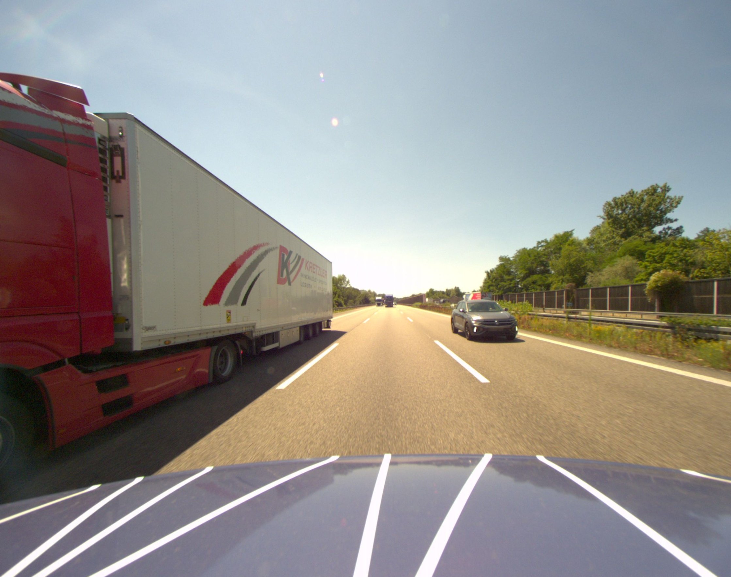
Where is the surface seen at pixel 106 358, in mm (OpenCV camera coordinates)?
(-2981, 822, 3653)

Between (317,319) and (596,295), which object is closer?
(317,319)

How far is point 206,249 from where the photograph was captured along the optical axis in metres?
5.65

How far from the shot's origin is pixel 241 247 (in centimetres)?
691

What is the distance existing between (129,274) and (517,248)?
267 ft

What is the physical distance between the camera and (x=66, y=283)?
131 inches

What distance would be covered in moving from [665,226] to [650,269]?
122 ft

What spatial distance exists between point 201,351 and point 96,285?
109 inches

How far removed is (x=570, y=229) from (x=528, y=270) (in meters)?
11.6

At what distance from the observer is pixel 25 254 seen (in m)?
3.02

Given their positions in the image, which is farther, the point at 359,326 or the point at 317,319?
the point at 359,326

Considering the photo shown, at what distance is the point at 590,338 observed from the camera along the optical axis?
30.6 feet

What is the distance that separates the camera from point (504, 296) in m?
71.9

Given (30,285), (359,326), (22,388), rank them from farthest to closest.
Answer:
(359,326) → (22,388) → (30,285)

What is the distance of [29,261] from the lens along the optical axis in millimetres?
3023

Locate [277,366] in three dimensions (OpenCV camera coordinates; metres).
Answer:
(-2.35, 2.16, 8.17)

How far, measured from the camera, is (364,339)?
12964 mm

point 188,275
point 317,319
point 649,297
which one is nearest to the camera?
point 188,275

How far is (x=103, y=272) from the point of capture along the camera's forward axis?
12.2 feet

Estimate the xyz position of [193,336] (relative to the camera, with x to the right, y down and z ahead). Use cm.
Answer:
(-283, 83, 515)

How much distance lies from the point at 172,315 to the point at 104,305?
100 cm

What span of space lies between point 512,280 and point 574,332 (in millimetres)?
64707

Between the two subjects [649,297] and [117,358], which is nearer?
[117,358]
